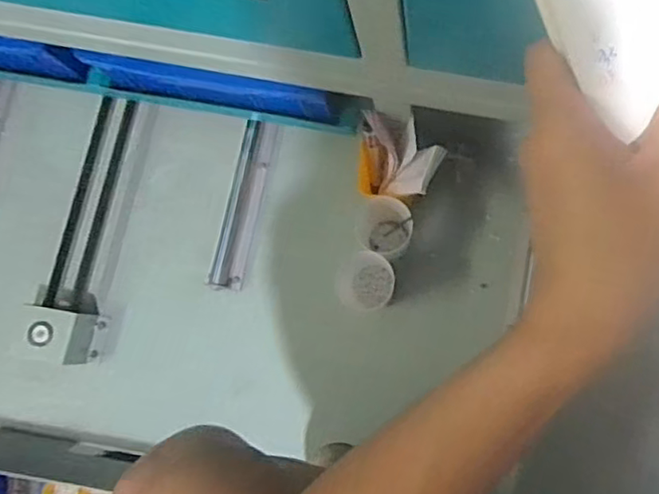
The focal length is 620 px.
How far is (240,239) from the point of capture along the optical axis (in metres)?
0.788

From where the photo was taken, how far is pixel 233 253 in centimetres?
78.4

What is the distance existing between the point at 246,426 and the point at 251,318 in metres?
0.130

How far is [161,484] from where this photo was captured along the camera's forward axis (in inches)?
12.97

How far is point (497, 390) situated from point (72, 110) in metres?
0.846

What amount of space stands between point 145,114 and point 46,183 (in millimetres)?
216

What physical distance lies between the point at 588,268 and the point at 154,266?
0.647m

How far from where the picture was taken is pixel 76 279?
81.2 centimetres

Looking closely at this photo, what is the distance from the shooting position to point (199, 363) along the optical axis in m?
0.773

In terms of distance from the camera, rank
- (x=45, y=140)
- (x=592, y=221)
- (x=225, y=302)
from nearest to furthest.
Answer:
1. (x=592, y=221)
2. (x=225, y=302)
3. (x=45, y=140)

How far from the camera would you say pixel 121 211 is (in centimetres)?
83.7

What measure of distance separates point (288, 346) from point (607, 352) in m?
0.602

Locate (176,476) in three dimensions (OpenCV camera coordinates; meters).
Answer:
(-0.073, 0.113, 0.329)

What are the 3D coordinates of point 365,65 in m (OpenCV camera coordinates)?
(0.037, -0.171, 0.586)

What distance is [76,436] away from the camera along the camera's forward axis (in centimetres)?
77.5

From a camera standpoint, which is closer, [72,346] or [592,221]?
[592,221]

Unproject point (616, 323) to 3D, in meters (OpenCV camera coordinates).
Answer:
(0.104, 0.028, 0.212)

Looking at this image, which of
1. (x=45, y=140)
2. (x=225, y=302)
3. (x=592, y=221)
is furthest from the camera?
(x=45, y=140)

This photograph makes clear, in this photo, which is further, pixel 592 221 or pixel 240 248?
pixel 240 248

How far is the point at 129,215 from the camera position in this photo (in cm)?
83.4

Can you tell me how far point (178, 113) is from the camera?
0.833 meters

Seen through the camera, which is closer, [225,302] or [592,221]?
[592,221]

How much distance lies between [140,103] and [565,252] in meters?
0.723
